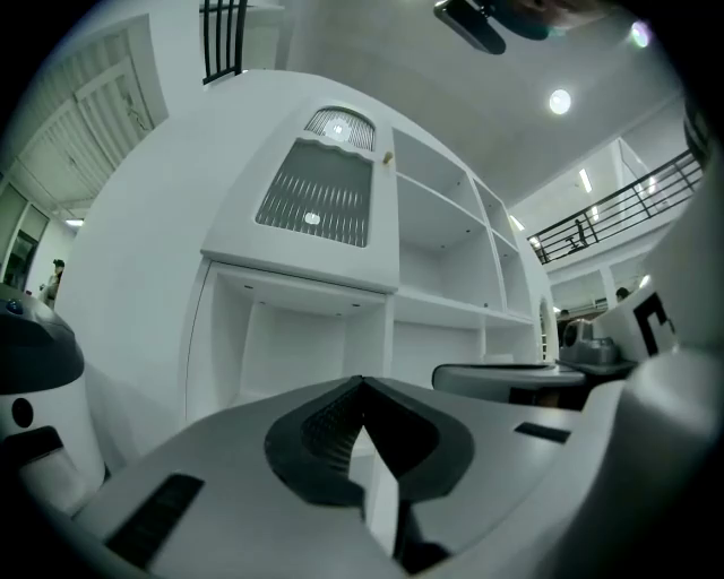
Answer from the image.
Out of pixel column 286, row 163 and the small gold knob at column 387, row 160, which is closer in?
pixel column 286, row 163
Range to pixel column 513, row 215?
3956 mm
Say the depth of pixel column 368, row 232.
283 mm
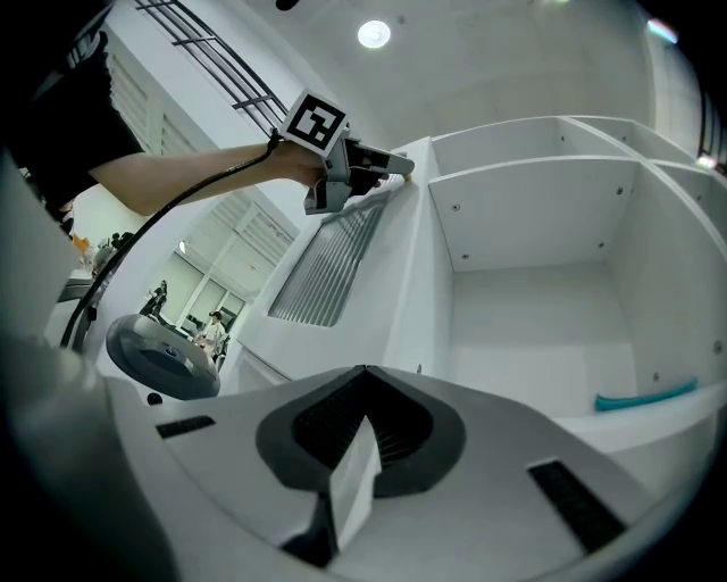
Out of pixel column 277, row 255 and pixel column 295, row 349, which is closer in?
pixel column 295, row 349
Range to pixel column 329, row 397?
73 mm
Say the depth of pixel column 284, row 246.
2416 mm
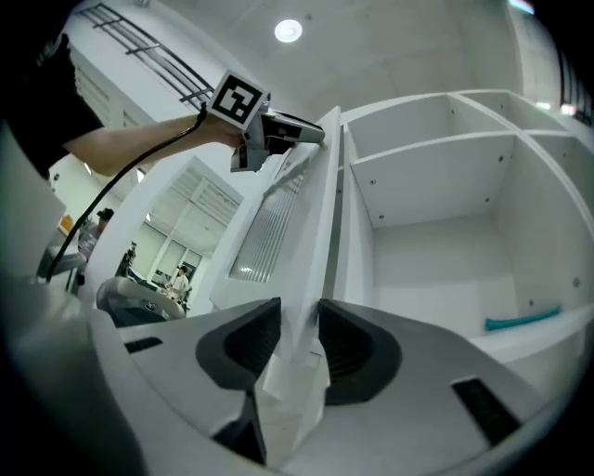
Out of pixel column 232, row 208 and pixel column 358, row 142, which is closer in?
pixel column 358, row 142
Range to pixel column 229, row 238?
1237 mm
Say the depth of pixel column 177, row 216.
3055 mm
